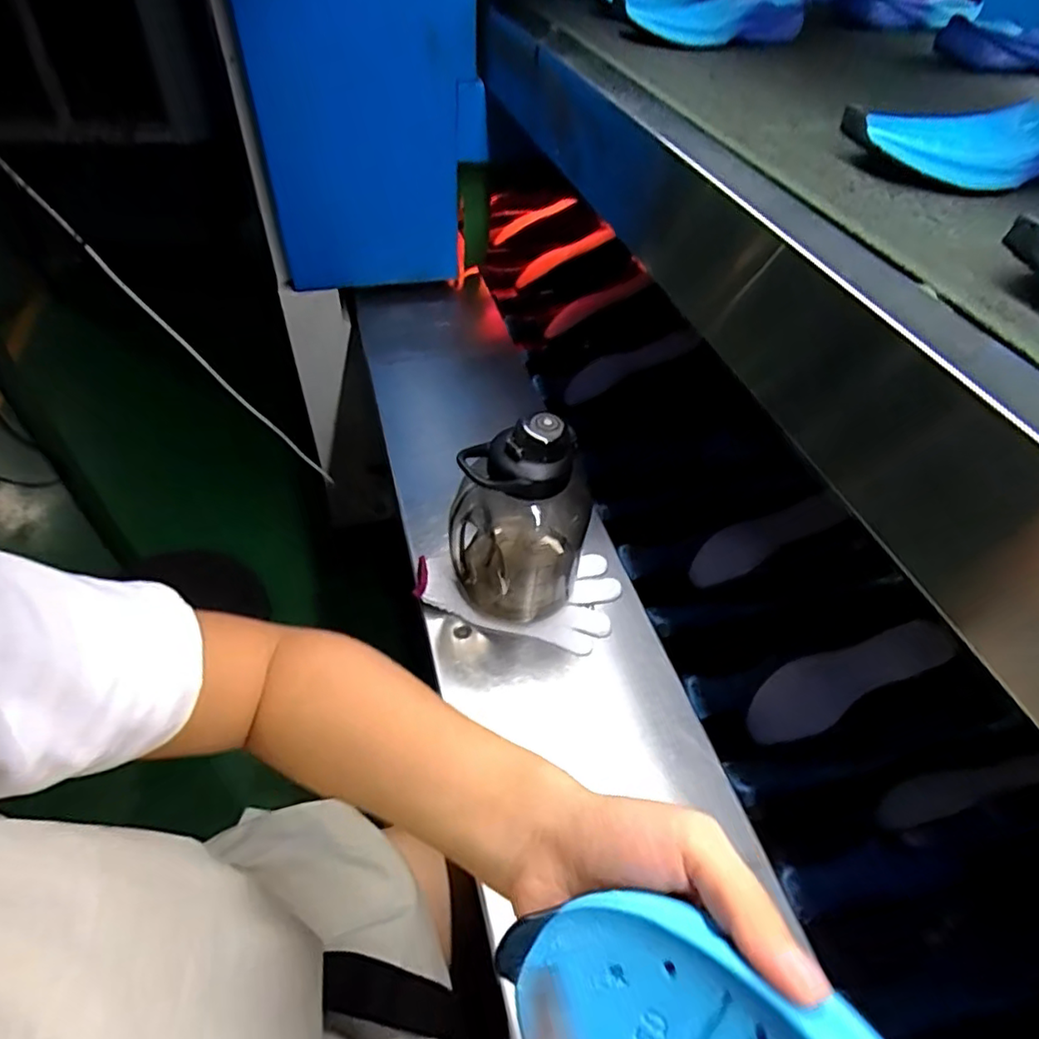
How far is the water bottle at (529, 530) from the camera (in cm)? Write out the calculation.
Edges: (544, 411), (513, 623)
Real size ≈ 20.7 cm
Size in the image = √((544 - 513)² + (623 - 411)²) = 214 px
Focal length ≈ 620 px
Distance = focal length · real size / size in the image = 620 · 20.7 / 214 = 60.0 cm
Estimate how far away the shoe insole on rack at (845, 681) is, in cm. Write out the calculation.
Edges: (748, 731), (938, 624)
Real size ≈ 22.6 cm
Size in the image = √((938 - 748)² + (731 - 624)²) = 218 px
Distance = focal length · real size / size in the image = 620 · 22.6 / 218 = 64.3 cm
